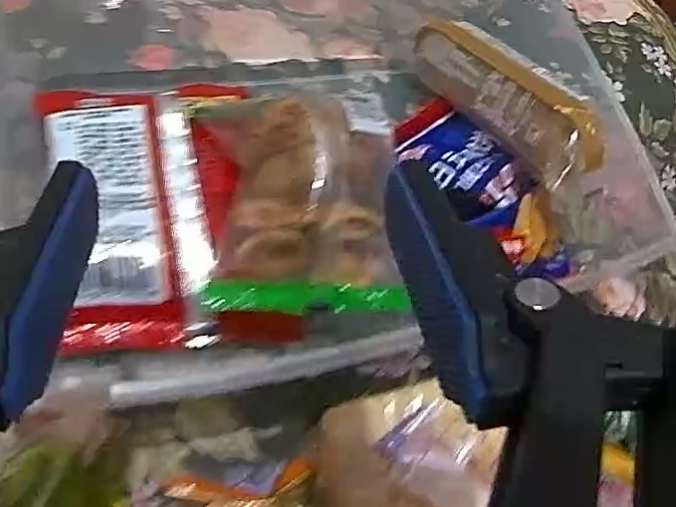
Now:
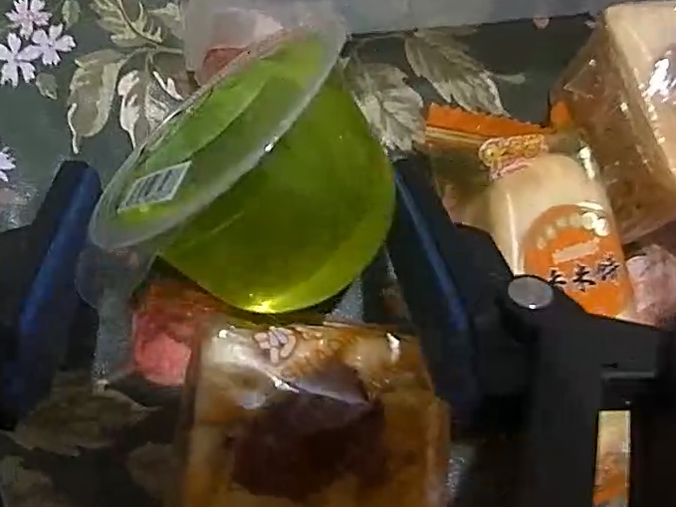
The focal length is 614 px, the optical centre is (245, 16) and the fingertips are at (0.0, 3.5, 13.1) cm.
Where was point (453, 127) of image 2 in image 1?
[190, 489]
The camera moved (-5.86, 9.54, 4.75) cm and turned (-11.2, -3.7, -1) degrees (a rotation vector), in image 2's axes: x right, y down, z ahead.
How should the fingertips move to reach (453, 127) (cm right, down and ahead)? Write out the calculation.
In image 1: (190, 489)
Lens distortion: too large to triangulate
Estimated depth ~ 13.6 cm
Right of the camera ~ 4.9 cm
Down from the camera ~ 2.6 cm
Offset = (right, down, depth) - fingertips = (4.9, 2.6, 13.6) - (0.0, 3.5, 13.1) = (4.9, -0.9, 0.5) cm
If I closed now, would that point be between the fingertips? maybe
